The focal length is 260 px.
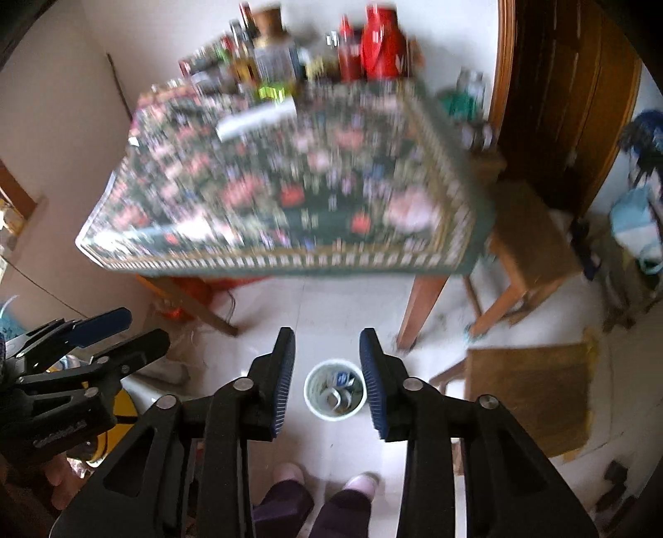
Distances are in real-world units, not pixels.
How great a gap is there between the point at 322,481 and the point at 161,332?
0.888 metres

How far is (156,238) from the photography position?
32.0 cm

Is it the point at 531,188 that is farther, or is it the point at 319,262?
the point at 531,188

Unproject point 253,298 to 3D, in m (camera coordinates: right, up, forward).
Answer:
(-0.303, -0.107, 1.071)

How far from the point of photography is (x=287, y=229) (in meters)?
0.272

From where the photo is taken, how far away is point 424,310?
491mm

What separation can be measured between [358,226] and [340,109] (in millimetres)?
277

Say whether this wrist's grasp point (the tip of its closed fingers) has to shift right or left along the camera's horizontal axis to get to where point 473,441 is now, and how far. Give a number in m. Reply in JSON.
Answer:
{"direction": "right", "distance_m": 0.043}

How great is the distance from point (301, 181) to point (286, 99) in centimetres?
27.6

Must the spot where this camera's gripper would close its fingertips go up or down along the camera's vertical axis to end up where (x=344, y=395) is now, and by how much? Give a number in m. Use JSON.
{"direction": "down", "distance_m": 0.362}

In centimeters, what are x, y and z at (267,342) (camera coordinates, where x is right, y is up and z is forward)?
(-22.4, -26.9, 96.6)

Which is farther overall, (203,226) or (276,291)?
(276,291)

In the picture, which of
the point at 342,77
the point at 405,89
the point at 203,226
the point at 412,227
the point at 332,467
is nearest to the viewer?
the point at 412,227

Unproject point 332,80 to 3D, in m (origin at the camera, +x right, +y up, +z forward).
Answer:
(0.022, 0.469, 0.490)

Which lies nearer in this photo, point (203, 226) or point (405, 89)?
point (203, 226)

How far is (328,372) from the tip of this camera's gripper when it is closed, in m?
0.709

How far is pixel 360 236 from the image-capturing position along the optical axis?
0.264 meters

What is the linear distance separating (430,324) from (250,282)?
30.48 inches

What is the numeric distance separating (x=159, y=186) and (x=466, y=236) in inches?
19.29

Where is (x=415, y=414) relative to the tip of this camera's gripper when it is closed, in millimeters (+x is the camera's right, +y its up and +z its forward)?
(26, -5, -65)

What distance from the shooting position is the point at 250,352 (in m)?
0.955

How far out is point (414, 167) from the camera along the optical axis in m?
0.269

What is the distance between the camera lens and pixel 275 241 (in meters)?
0.294

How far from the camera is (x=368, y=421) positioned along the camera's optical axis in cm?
76.3

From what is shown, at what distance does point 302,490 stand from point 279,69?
3.880 ft

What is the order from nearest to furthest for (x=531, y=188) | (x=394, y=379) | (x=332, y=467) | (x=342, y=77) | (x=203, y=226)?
(x=394, y=379)
(x=203, y=226)
(x=342, y=77)
(x=531, y=188)
(x=332, y=467)

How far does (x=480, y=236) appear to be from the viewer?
23.3 centimetres
